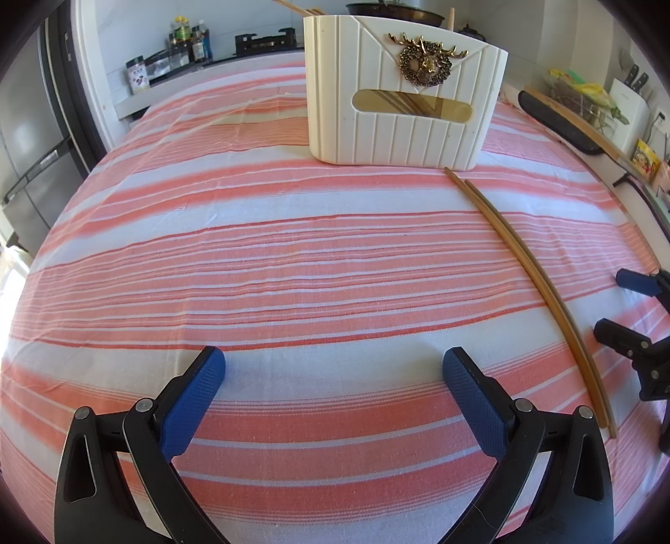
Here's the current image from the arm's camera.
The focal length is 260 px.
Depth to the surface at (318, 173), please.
About 18.9 cm from the camera.
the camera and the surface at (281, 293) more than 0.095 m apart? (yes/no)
Yes.
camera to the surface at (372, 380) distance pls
Roughly 10.4 cm from the viewpoint.
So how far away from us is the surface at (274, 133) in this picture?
I'd say 23.5 cm.
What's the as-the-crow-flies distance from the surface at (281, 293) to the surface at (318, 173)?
Roughly 10.7 cm.
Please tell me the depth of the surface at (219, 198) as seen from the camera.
17.2 cm from the camera.
